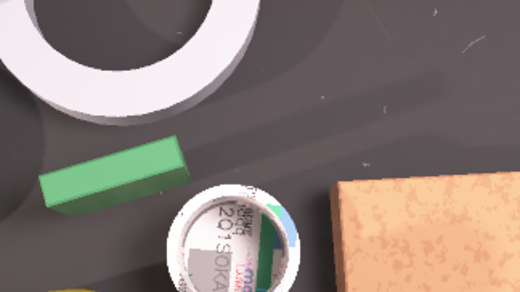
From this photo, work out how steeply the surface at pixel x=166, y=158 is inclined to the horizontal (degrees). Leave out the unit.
0
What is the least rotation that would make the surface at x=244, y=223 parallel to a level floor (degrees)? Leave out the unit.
0
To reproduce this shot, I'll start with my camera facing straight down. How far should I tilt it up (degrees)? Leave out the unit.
7
